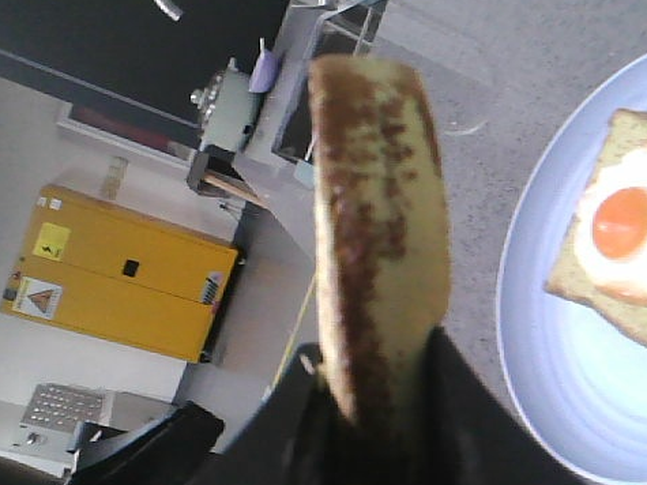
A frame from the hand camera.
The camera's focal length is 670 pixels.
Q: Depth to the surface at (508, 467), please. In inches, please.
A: 2.9 in
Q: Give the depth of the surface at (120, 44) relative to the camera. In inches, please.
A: 77.9 in
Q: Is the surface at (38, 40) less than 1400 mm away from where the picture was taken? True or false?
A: false
